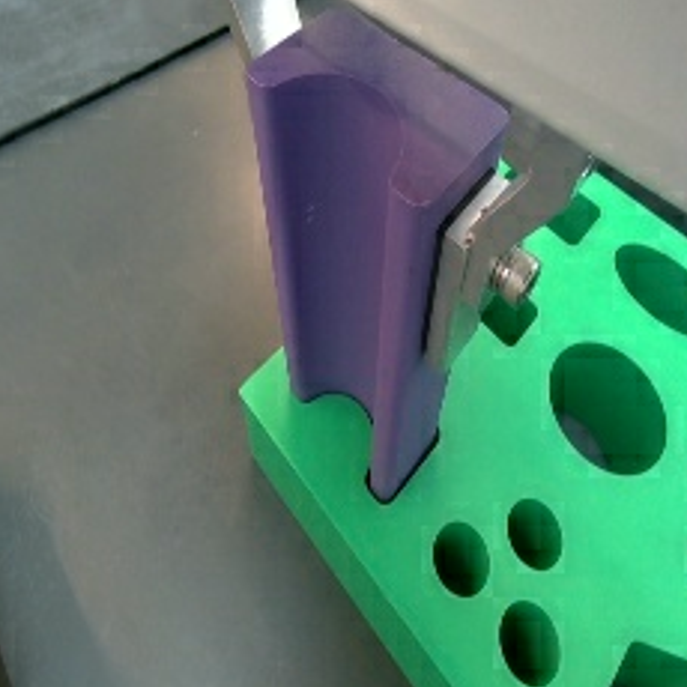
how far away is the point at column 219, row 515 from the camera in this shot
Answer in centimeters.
The point at column 219, row 515 sits about 22.9 centimeters away.

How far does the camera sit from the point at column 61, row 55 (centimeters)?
About 36.3 centimeters from the camera.

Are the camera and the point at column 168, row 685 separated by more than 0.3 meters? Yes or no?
No.

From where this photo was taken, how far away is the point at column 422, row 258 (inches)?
Somewhere near 4.4 inches.

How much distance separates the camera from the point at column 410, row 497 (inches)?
I'd estimate 7.2 inches.

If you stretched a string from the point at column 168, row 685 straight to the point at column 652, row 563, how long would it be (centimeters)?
That's roughly 19.9 centimeters.

